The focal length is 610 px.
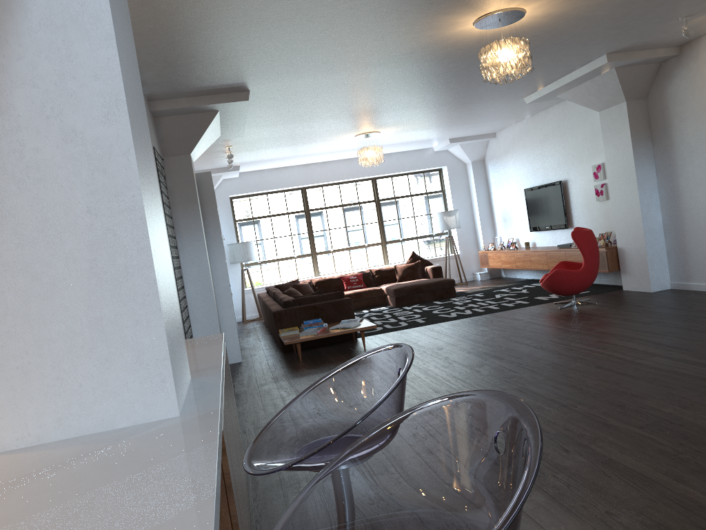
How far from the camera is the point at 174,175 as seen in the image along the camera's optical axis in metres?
6.89

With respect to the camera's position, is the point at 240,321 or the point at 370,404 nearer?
the point at 370,404

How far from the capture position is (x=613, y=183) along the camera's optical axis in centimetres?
853

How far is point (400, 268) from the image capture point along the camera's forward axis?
39.0 feet

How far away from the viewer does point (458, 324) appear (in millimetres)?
7954

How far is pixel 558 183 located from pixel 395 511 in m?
9.95

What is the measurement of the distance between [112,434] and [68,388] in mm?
193

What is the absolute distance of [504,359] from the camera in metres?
5.67

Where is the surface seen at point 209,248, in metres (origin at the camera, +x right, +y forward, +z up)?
(-1.78, 7.60, 0.20)

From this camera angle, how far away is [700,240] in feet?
24.7

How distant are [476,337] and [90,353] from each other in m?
5.53

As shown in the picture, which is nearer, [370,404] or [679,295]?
[370,404]

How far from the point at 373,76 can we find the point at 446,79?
3.60ft

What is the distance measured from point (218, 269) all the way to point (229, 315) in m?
0.58

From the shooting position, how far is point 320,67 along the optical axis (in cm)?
588

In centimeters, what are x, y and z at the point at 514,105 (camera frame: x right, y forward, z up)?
(254, 960, 251)

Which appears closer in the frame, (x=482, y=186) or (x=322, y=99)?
(x=322, y=99)

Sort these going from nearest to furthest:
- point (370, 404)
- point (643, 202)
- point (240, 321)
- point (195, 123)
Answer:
point (370, 404)
point (195, 123)
point (643, 202)
point (240, 321)

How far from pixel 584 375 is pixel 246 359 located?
4.42m

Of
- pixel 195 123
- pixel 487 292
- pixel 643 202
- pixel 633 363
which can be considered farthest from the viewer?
pixel 487 292

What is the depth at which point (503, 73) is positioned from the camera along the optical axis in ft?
17.1

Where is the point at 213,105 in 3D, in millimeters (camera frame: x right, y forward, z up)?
(-1451, 6353, 1651)

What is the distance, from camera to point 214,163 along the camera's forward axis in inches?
425
